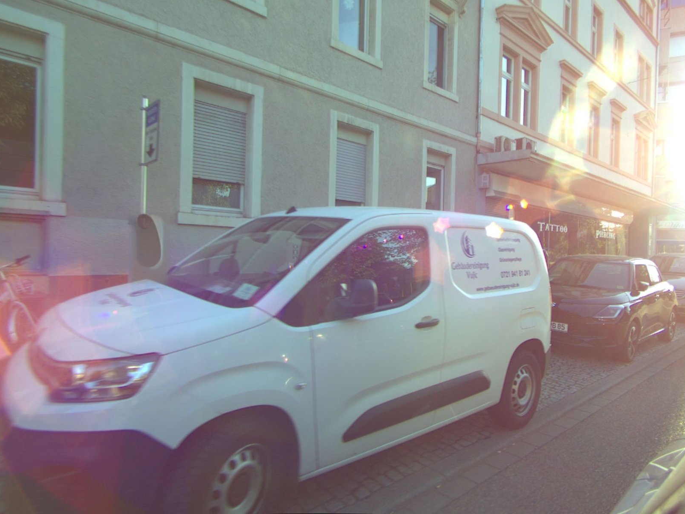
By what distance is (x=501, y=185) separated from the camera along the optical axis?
40.1 feet

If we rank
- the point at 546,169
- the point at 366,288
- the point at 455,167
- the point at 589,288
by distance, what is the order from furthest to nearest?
the point at 546,169
the point at 455,167
the point at 589,288
the point at 366,288

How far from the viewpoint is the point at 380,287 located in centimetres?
315

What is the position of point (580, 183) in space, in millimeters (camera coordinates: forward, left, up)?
(14958, -8125, 2402)

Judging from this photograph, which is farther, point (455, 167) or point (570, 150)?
point (570, 150)

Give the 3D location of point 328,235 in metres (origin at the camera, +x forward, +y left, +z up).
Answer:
(2.42, 0.09, 0.12)

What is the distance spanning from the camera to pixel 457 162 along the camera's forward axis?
11.1 meters

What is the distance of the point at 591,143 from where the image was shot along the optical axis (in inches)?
682

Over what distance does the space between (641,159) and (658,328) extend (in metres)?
18.9

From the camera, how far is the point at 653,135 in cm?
2305

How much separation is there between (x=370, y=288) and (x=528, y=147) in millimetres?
11102

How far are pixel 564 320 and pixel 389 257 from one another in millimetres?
4442

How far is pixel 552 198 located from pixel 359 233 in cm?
1384

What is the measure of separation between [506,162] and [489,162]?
17.2 inches

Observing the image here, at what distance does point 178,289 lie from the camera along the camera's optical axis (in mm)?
2474

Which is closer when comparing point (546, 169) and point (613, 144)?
point (546, 169)

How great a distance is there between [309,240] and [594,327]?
5202 mm

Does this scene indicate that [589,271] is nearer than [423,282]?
No

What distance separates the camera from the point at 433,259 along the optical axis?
9.72ft

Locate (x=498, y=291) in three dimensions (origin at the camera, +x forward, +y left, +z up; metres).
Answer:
(3.49, -1.25, -0.26)

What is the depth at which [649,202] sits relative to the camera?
774 inches

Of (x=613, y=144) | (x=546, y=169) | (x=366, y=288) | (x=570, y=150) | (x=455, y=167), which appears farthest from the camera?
(x=613, y=144)

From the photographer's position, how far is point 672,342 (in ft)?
25.2
